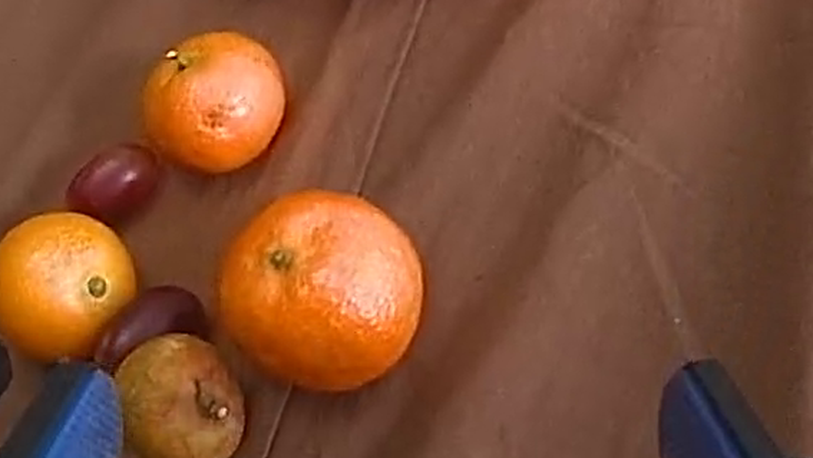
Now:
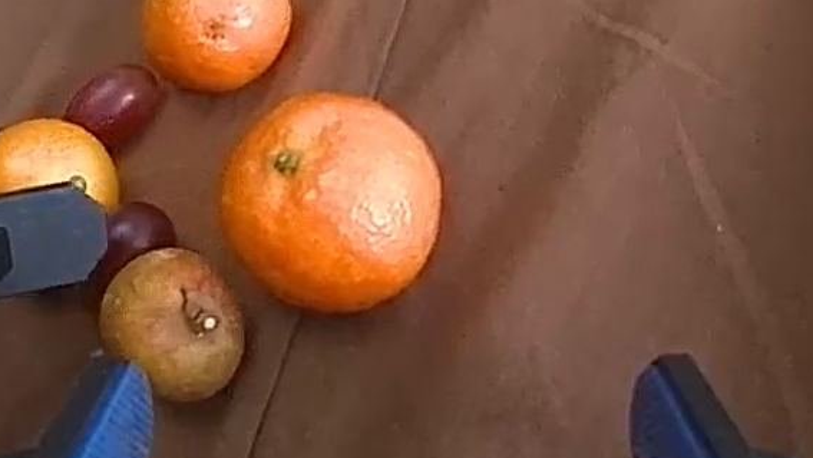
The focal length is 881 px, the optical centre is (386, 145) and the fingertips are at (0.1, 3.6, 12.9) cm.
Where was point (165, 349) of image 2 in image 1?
[180, 433]
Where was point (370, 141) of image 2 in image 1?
[359, 240]
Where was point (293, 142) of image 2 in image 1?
[287, 240]
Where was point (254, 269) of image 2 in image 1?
[249, 352]
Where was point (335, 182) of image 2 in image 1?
[326, 280]
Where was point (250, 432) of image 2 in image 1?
out of view
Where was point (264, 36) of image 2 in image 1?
[259, 124]
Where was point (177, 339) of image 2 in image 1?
[191, 424]
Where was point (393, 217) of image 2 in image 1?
[379, 311]
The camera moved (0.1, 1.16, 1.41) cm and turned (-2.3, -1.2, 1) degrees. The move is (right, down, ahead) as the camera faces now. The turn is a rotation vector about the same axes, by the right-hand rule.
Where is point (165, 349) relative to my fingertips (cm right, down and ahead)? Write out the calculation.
Same point in image 1: (180, 433)
Lens distortion: too large to triangulate
Depth ≈ 15.1 cm
Right of the camera ≈ -4.0 cm
Down from the camera ≈ 3.6 cm
Offset = (right, down, depth) - fingertips = (-4.0, 3.6, 15.1) - (0.1, 3.6, 12.9) = (-4.1, 0.0, 2.2) cm
Between the fingers? no
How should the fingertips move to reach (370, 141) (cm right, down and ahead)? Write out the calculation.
Same point in image 1: (359, 240)
Lens distortion: small
With the camera's turn undone = (359, 240) rotated by (2.3, 1.2, -1) degrees = (379, 205)
Shift in y = 205 - 141 = 64 px
Pixels from centre = 205 - 145 = 60 px
Depth = (focal length × move down - pixels from centre × move ahead) / shift = (881 × 1.16 - 60 × 1.41) / 64 = (1021.96 - 84.6) / 64 = 937.36 / 64 = 14.6 cm
Right of the camera = (x - centre x) × depth / focal length = (370 - 386) × 14.6 / 881 = -0.3 cm
Down from the camera = (y - centre y) × depth / focal length = (141 - 145) × 14.6 / 881 = -0.1 cm
Offset = (right, down, depth) - fingertips = (-0.3, -0.1, 14.6) - (0.1, 3.6, 12.9) = (-0.4, -3.7, 1.7) cm
Between the fingers? no
